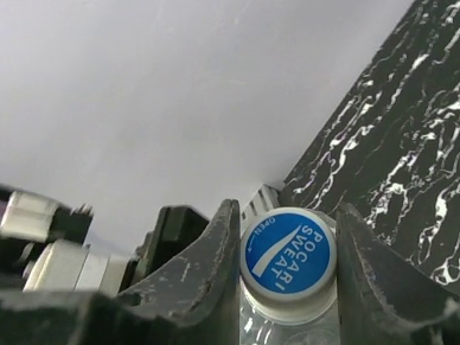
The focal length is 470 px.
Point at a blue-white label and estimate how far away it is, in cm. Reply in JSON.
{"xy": [287, 256], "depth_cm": 13.4}
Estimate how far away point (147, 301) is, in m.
0.073
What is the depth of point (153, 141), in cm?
78.6
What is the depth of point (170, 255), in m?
0.249
